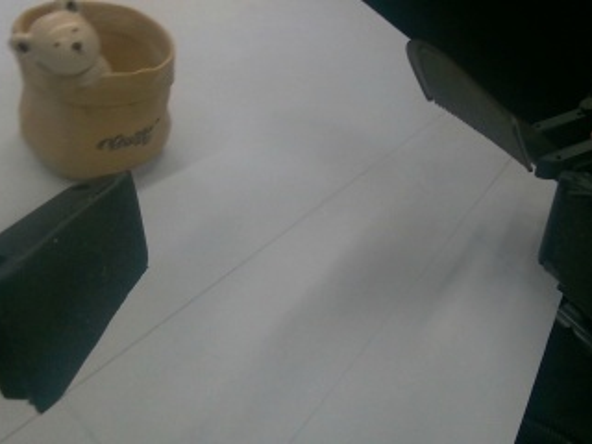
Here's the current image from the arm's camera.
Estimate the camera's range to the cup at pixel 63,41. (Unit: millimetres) 180 millimetres
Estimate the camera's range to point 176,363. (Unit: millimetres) 212 millimetres
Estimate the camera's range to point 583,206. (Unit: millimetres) 74 millimetres
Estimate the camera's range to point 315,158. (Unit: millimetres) 340 millimetres
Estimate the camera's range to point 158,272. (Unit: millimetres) 237 millimetres
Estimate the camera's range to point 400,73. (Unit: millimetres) 478 millimetres
